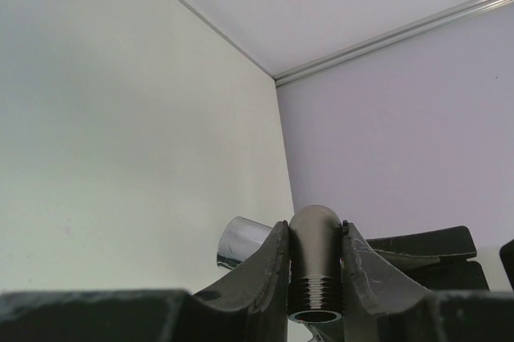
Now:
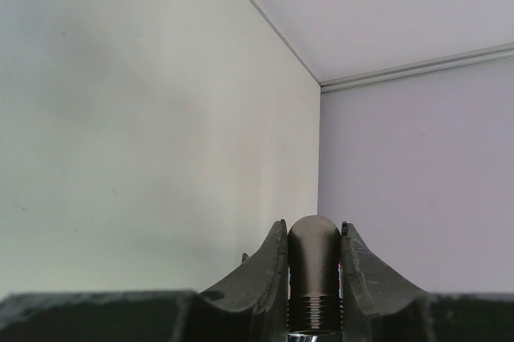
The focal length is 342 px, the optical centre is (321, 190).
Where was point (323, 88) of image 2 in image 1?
[277, 81]
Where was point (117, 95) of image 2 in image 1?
[49, 128]
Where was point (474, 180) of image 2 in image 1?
[442, 148]
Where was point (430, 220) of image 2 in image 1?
[406, 196]
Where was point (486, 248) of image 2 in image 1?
[464, 213]
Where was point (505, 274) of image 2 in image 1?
[486, 235]
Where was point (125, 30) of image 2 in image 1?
[43, 56]
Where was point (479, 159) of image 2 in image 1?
[443, 127]
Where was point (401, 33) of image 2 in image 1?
[345, 13]
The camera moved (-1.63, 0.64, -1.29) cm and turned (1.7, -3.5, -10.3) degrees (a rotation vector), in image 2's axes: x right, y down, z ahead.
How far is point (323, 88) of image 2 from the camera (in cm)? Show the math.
In image 1: (277, 81)
Lens distortion: small
Corrected for the turn = (277, 81) rotated by (-1.7, 3.5, 10.3) degrees = (317, 88)
Shift in x = 317 - 323 = -6 px, too small to triangulate
Depth ≈ 105.1 cm
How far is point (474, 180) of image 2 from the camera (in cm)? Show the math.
In image 1: (442, 148)
Lens distortion: small
Corrected for the turn = (442, 148) rotated by (-1.7, 3.5, 10.3) degrees = (470, 182)
Shift in x = 470 - 474 = -4 px, too small to triangulate
Depth ≈ 84.5 cm
